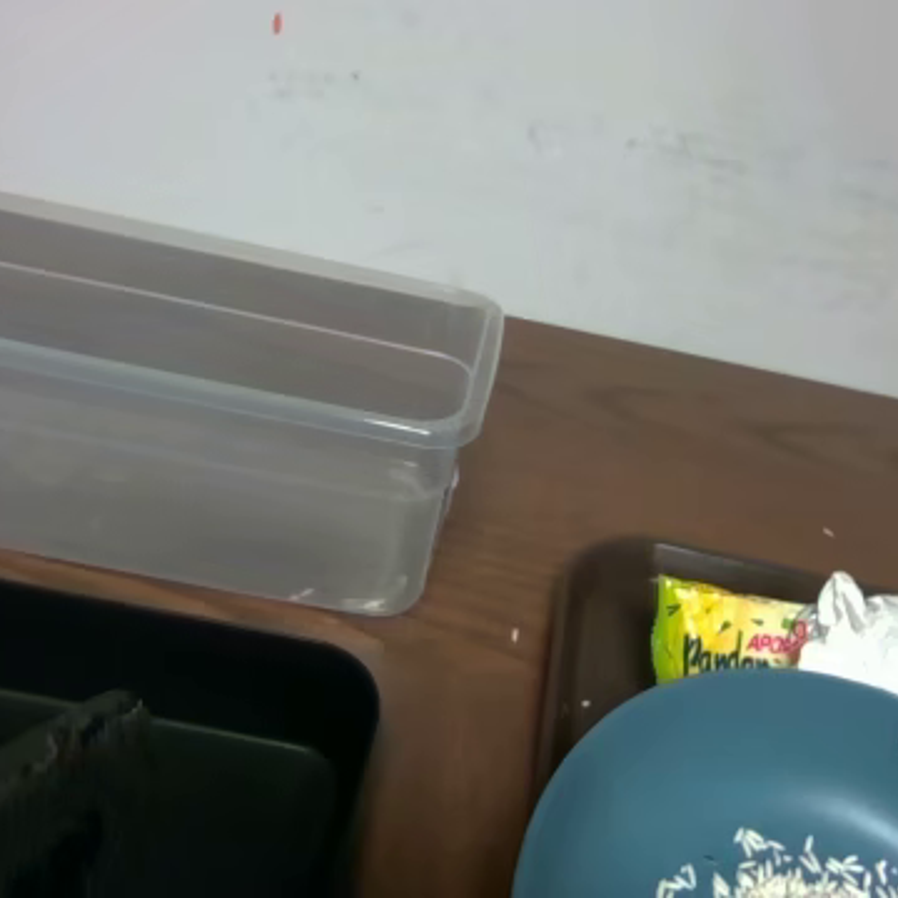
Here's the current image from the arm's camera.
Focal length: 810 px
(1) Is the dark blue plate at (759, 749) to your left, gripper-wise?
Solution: Nope
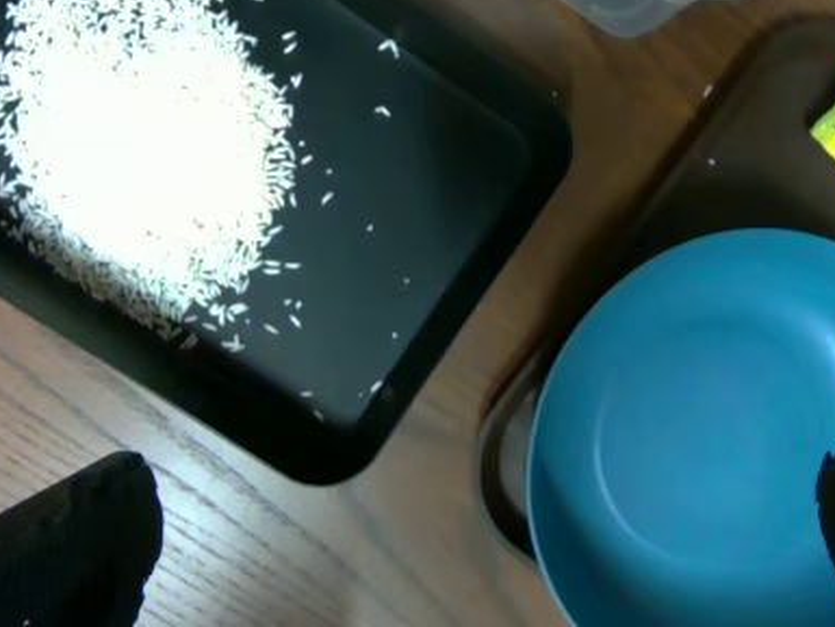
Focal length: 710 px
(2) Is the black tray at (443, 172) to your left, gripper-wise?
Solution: Yep
